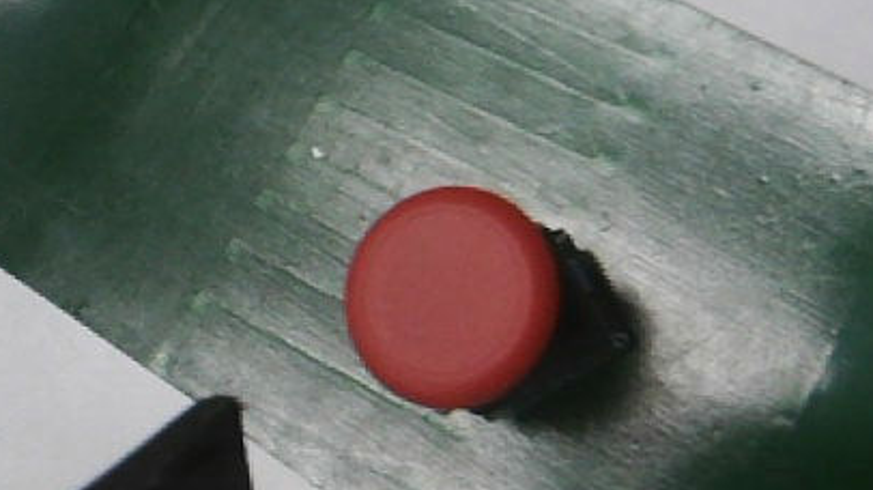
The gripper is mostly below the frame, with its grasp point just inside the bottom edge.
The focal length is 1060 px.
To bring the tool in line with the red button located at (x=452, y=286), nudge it left.
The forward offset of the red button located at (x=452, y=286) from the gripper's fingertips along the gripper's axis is 5.8 cm.
